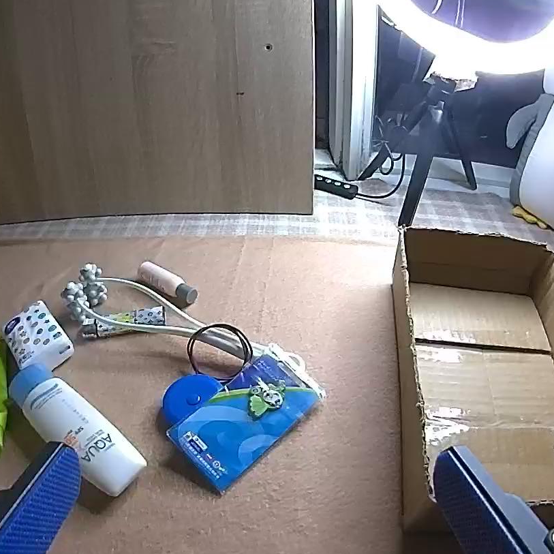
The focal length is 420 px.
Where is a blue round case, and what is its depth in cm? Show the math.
Location: (188, 398)
Edges: (160, 416), (209, 376)
Apparent size = √((209 − 160)² + (416 − 376)²) = 63 px
True size ≈ 5.0 cm
Distance from the camera = focal length × true size / apparent size = 420 × 5.0 / 63 = 33.3 cm
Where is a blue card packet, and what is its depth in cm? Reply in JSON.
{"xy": [243, 433], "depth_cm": 29.7}
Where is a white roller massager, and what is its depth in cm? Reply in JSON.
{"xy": [228, 341], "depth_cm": 34.6}
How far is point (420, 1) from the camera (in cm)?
33.2
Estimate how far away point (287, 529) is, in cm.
25.6
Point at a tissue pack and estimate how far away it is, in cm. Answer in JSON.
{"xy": [38, 333], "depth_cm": 35.6}
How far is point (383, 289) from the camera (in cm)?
40.7
